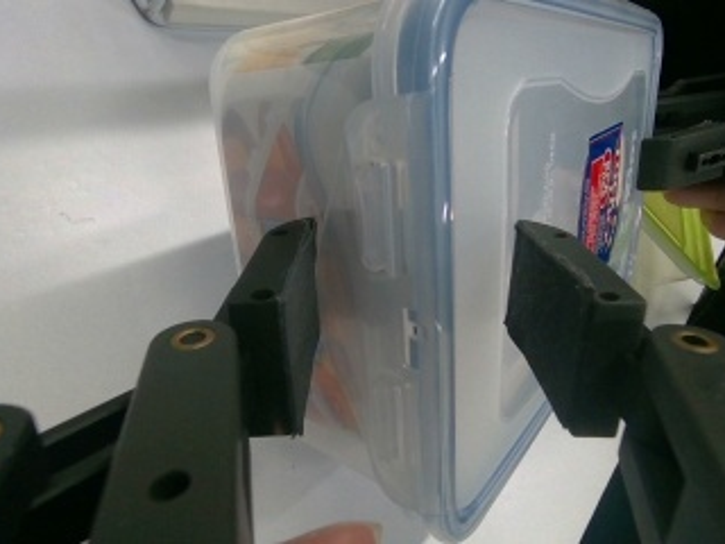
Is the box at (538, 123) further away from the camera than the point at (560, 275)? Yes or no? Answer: Yes
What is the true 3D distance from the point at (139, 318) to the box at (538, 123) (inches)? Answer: It's about 5.2 inches.
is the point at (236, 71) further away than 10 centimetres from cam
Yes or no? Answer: Yes
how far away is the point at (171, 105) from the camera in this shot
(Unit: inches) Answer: Looks like 7.6 inches.
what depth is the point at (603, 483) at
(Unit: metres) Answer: Somewhere near 0.234 metres.
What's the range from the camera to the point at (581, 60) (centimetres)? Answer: 16.4 centimetres, roughly.
